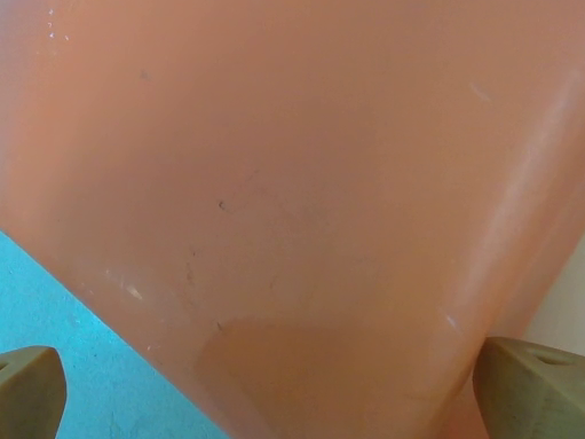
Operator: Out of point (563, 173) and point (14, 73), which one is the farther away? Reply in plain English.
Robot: Point (14, 73) is deeper.
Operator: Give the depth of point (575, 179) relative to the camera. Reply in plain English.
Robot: It's about 8.8 centimeters away.
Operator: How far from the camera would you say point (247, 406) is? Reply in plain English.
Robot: It's 10.0 centimeters away.
